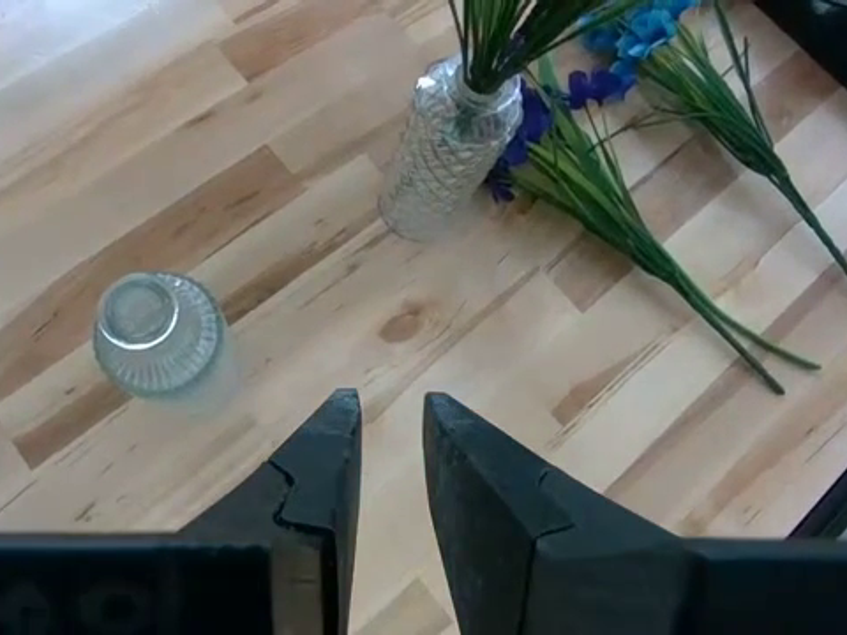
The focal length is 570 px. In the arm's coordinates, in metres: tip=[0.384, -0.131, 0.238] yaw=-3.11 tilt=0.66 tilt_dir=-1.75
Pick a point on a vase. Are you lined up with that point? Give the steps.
Vase: at (461, 126)
Spot straight below the gripper: (302, 471)
Gap right in the picture ≈ 0.062 m
Gap up in the picture ≈ 0.153 m
Picture right, in the arm's axes = (cos(yaw), sin(yaw)) = (cos(-3.11), sin(-3.11)) = (-1.000, -0.032)
Picture up, in the arm's axes = (-sin(yaw), cos(yaw)) = (0.032, -1.000)
Move = gap right · picture right + gap up · picture up = 0.062 · (-1.000, -0.032) + 0.153 · (0.032, -1.000) = (-0.057, -0.155) m
Target = tip + move = (0.384, -0.131) + (-0.057, -0.155) = (0.327, -0.286) m
Distance to move = √((-0.057)² + (-0.155)²) = 0.165 m
Lined up (within 0.02 m)? 0.165 ≥ 0.02, so no
